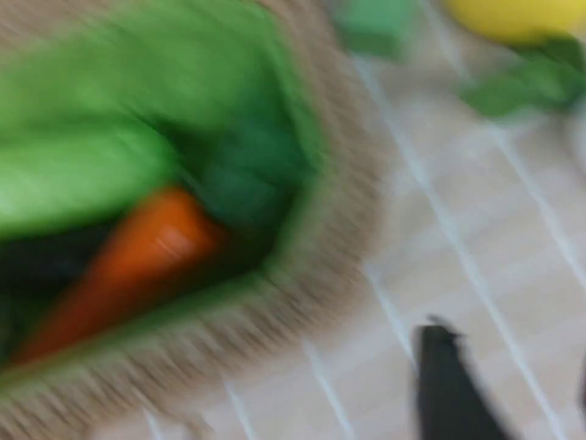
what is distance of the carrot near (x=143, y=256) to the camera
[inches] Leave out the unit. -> 9.7
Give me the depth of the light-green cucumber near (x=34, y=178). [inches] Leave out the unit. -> 10.5
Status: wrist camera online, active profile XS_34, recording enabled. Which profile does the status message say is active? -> Profile XS_34
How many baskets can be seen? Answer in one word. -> One
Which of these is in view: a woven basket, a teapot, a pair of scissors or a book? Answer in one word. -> Basket
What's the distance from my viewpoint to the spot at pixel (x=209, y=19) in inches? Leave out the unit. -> 10.0
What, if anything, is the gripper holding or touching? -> The gripper isn't holding or touching anything.
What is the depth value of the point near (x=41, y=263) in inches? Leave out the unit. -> 10.8
